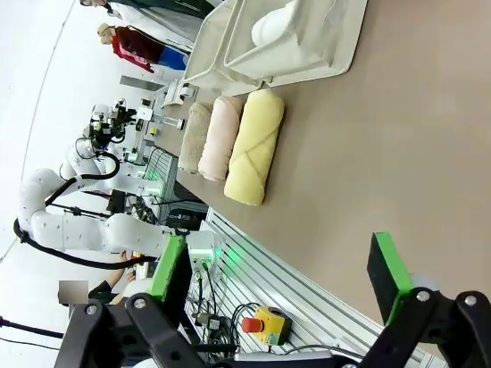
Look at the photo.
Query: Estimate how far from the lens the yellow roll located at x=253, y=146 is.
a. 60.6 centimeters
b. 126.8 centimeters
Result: a
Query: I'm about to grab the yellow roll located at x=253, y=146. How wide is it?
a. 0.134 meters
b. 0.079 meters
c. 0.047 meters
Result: b
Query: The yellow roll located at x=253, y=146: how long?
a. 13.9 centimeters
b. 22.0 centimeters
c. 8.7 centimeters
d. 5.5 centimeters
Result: b
